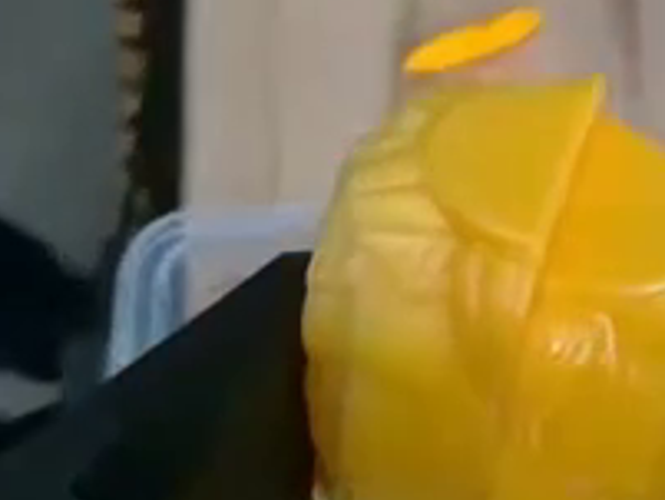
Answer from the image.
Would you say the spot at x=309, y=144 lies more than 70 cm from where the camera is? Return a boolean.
False
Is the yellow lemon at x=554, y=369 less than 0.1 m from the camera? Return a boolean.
True
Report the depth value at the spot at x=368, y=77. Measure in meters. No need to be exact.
Approx. 0.50 m
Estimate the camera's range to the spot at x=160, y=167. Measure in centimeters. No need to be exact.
Approx. 54 cm
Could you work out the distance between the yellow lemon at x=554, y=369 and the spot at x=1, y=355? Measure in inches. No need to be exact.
Approx. 39 in
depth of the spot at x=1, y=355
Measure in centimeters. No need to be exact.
Approx. 102 cm
